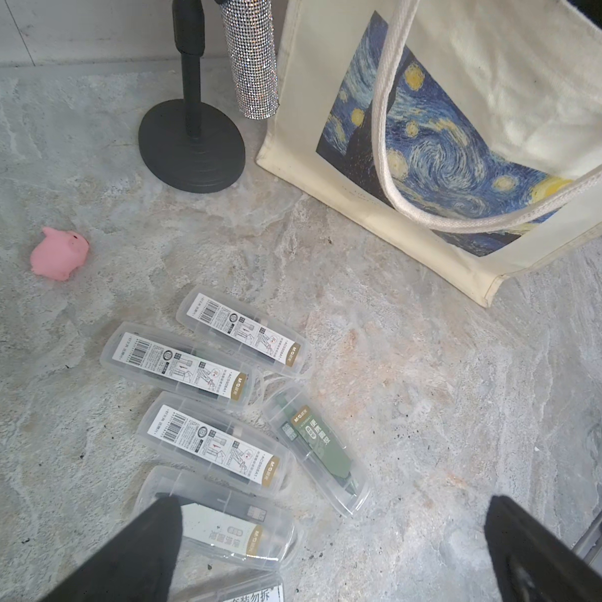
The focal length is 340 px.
Question: Fingertips: closer than 20 cm to the pink toy pig?
Answer: no

Question: In the robot's wrist image, does the tool tip move up or down to aim at the canvas bag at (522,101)?
Answer: Up, as the camera sees it.

Question: State whether the black stand at (191,143) appears left or right of the gripper.
Answer: It's left for the black stand at (191,143).

